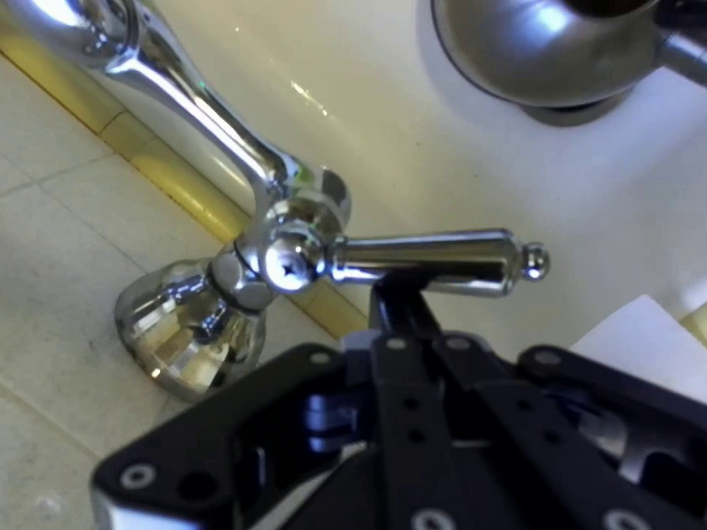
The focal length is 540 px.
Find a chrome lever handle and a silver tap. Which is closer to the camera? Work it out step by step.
Chrome lever handle: pixel (472, 262), depth ≈ 14.7 cm
Silver tap: pixel (188, 311), depth ≈ 22.9 cm
Comparison: 14.7 < 22.9
Closer to the camera: chrome lever handle
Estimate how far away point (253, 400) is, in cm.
10.4
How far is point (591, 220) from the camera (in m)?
0.470
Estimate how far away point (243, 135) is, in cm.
20.9
